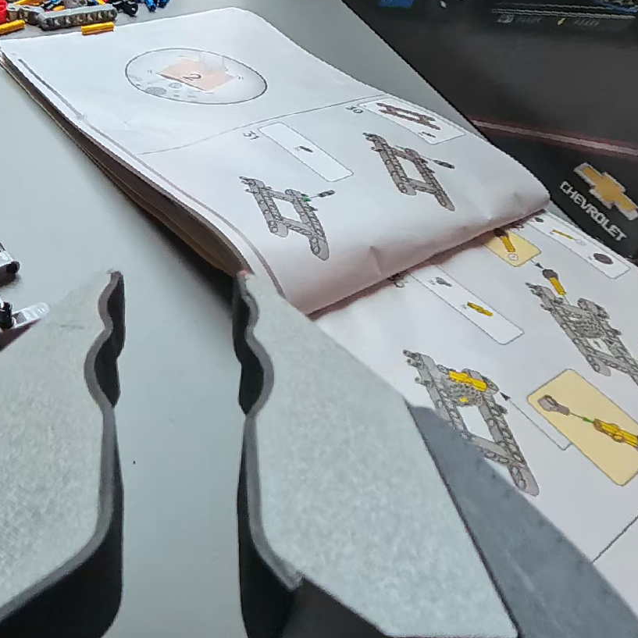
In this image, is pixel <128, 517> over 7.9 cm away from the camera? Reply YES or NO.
YES

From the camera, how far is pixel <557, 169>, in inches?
15.1 in

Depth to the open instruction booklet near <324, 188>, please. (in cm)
30.6 cm

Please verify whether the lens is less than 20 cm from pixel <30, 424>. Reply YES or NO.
YES

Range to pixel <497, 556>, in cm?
7.8 cm

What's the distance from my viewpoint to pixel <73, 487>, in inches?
2.9 in

